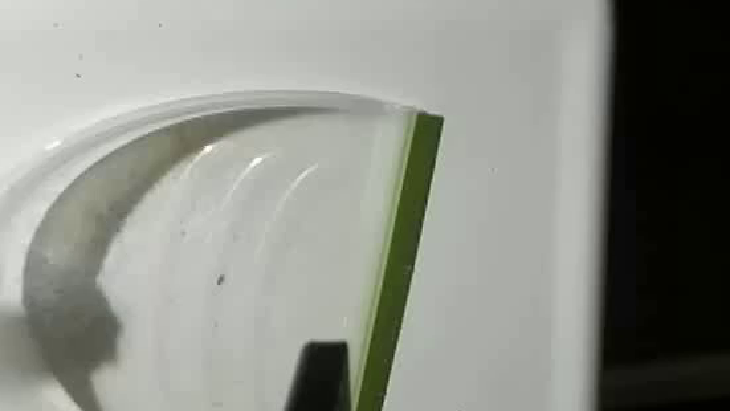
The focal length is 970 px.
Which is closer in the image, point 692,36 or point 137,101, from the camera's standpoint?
point 137,101

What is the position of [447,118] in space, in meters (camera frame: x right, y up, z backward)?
(0.036, 0.038, -0.429)

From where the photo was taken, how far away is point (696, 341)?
4.650ft

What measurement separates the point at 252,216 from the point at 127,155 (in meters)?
0.06

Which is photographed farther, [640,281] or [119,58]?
[640,281]

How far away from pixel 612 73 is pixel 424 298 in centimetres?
13.2

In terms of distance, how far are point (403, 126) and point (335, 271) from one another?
0.237ft

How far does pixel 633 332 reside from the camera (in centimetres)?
141.3

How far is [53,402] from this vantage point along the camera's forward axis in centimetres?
45.1

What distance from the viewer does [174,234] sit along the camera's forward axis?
1.426ft

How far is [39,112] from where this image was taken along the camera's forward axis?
42.2 centimetres

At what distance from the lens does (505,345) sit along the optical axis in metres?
0.45

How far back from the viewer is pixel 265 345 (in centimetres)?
44.8

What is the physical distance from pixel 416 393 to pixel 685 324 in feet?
3.48

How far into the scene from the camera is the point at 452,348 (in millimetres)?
452

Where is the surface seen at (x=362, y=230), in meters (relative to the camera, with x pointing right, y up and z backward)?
(-0.001, -0.011, -0.438)

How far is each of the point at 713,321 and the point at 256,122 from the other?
1.16m

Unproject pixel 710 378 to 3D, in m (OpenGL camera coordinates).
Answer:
(0.524, -0.262, -1.429)

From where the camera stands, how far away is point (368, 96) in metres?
0.42

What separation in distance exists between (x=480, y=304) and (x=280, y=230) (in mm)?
98

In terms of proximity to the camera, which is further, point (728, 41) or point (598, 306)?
point (728, 41)
